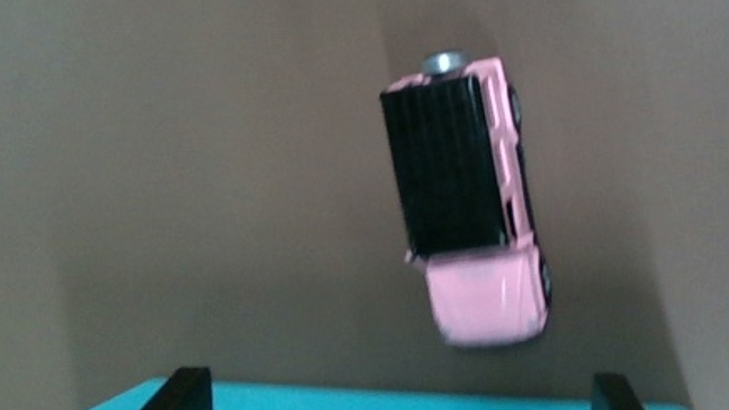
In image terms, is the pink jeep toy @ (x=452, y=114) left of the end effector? No.
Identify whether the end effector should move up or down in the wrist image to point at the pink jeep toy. Up.
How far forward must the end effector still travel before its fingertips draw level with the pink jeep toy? Roughly 9.8 cm.
